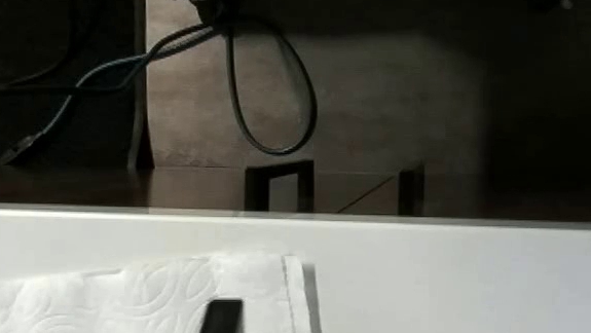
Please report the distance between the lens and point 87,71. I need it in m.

1.42

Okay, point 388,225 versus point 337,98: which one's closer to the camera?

point 388,225

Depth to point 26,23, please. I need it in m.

1.45

